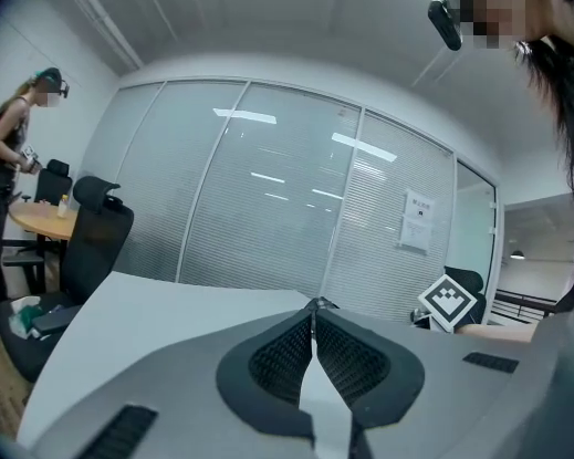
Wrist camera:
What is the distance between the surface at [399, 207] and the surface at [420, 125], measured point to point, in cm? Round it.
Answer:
Approximately 96 centimetres.
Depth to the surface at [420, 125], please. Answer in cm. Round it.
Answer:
Approximately 117 centimetres.
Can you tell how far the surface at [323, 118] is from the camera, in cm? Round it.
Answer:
Approximately 120 centimetres.
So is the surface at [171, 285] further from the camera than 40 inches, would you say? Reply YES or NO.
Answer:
NO.
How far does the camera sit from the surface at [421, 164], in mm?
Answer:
Approximately 1138 millimetres.
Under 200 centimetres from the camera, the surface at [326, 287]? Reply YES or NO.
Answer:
YES.
